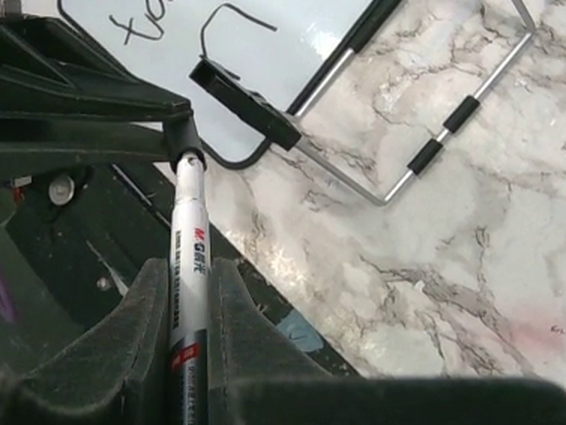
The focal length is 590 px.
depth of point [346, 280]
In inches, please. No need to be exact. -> About 17 in
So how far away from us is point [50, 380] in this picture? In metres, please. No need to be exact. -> About 0.08 m
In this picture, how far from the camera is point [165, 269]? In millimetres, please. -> About 137 mm
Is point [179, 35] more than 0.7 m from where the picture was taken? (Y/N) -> N
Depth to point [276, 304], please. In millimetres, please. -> About 455 mm
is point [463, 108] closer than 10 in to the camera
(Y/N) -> N
